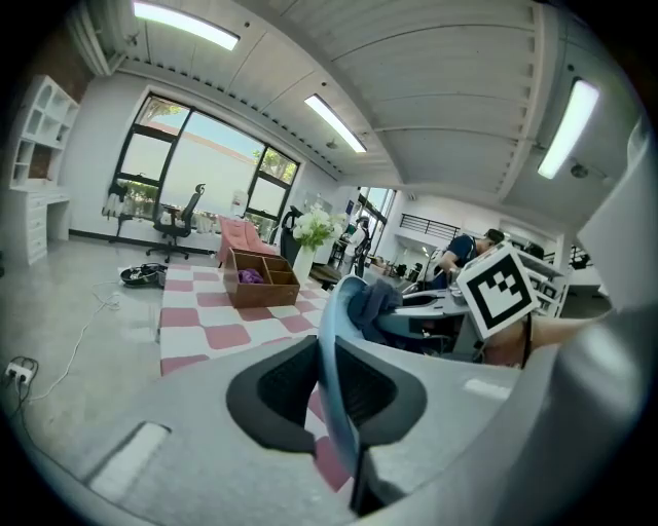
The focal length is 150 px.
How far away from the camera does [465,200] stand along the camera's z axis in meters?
2.306

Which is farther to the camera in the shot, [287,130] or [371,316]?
[287,130]

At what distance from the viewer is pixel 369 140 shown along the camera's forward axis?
2233 mm

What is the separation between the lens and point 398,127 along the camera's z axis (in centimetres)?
159.5

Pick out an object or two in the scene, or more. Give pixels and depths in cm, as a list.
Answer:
- plate (331,330): 10.3 cm
- cloth (375,297): 18.3 cm

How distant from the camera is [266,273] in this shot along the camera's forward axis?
43.4cm

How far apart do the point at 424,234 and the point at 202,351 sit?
5953mm

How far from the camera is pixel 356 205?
498.6 centimetres

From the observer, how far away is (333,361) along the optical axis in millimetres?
91

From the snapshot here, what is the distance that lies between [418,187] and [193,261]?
4.362m

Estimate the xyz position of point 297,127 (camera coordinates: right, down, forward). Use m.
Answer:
(-0.534, -2.624, 2.489)

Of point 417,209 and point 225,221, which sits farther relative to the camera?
point 417,209

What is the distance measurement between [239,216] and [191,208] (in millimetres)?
840

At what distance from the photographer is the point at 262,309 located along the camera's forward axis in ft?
1.298

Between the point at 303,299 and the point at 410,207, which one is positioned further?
the point at 410,207

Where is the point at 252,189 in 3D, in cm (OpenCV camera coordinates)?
(-151.5, -150.0, 292.6)

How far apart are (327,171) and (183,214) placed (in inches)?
132.10

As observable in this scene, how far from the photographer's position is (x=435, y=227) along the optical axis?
4568mm
